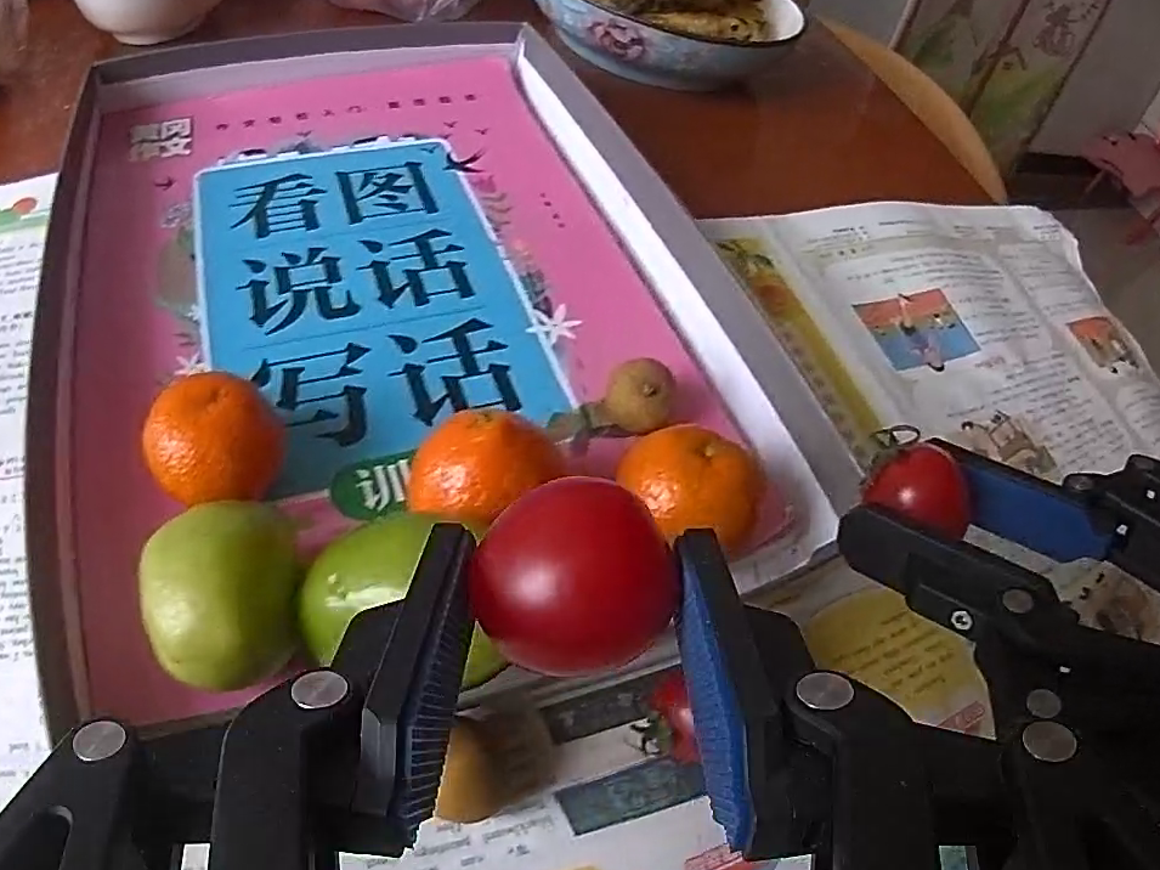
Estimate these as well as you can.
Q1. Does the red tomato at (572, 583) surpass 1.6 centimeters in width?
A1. yes

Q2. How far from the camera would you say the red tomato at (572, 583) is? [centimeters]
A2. Roughly 10.1 centimeters from the viewpoint.

